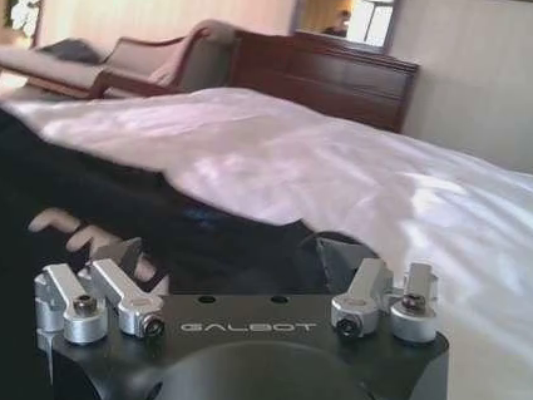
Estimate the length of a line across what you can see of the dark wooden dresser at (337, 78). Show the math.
Physical size: about 112.7 cm
Endpoints: (236, 50), (409, 99)
Size in pixels = sqrt((409 - 236)^2 + (99 - 50)^2) = 180 px
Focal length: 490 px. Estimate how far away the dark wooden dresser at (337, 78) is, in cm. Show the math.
Depth = focal length * physical size / size in pixels = 490 * 112.7 / 180 = 306.8 cm
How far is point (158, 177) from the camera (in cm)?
57.7
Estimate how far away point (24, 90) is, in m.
4.09
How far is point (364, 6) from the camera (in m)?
3.32
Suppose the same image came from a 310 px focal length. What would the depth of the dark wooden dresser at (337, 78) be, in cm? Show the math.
Depth = focal length * physical size / size in pixels = 310 * 112.7 / 180 = 194.1 cm
